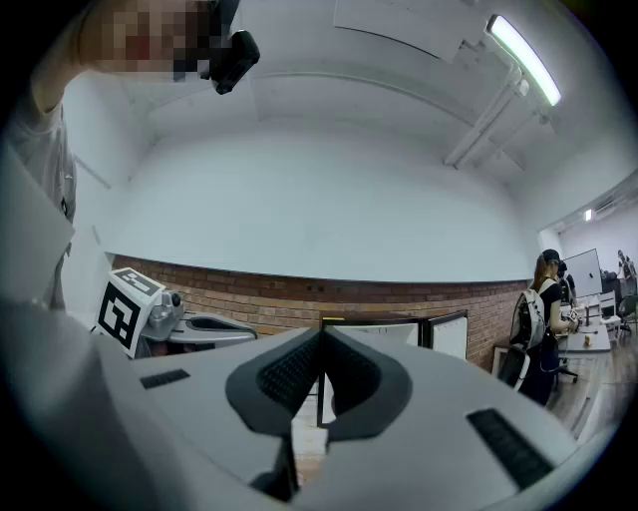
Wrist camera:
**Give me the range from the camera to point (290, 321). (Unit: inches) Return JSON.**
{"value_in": 35.1}

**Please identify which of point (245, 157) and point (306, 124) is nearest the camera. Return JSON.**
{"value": "point (245, 157)"}

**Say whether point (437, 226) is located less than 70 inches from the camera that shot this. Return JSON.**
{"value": true}

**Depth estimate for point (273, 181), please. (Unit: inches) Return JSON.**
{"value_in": 38.9}

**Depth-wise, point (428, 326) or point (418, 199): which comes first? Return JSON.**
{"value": "point (428, 326)"}

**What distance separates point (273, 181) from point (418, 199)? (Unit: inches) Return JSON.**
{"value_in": 45.0}

